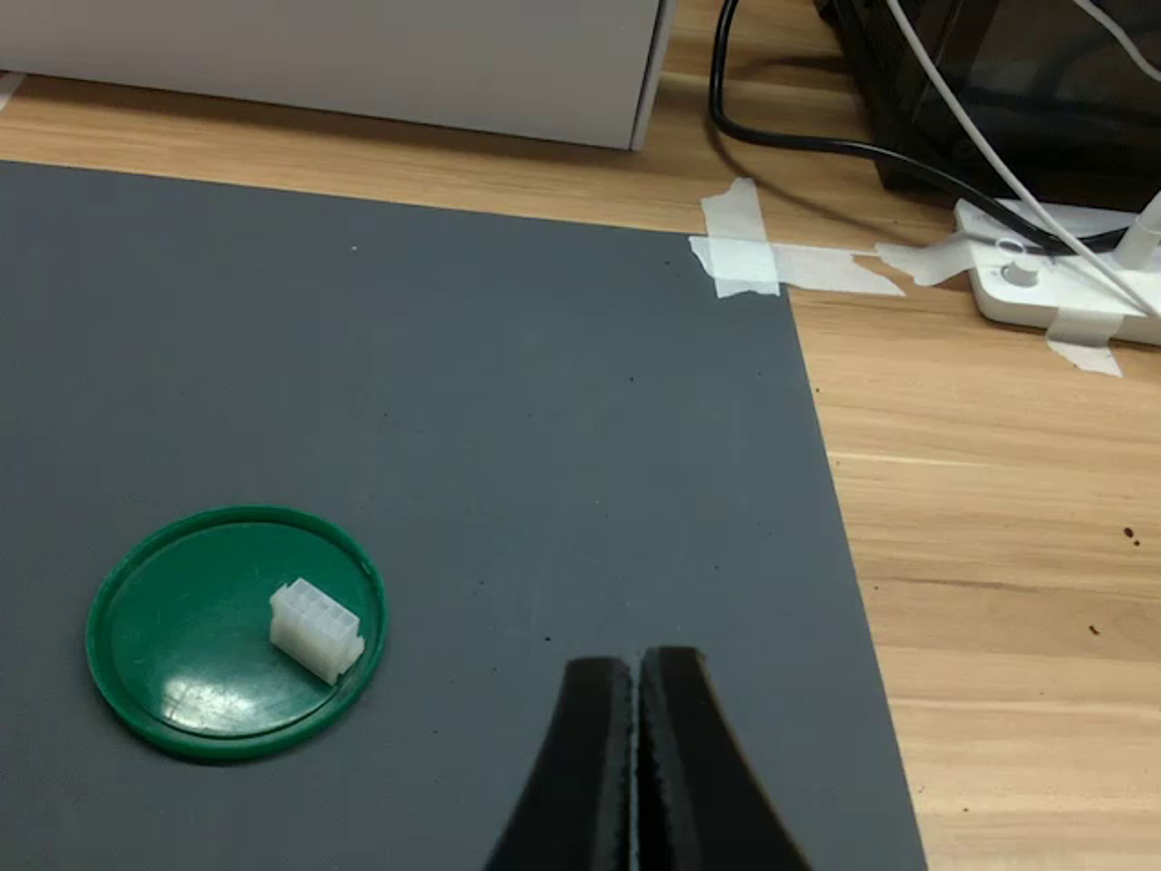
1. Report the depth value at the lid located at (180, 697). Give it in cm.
31.9
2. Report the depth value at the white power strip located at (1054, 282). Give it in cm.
50.5
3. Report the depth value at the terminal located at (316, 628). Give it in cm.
32.1
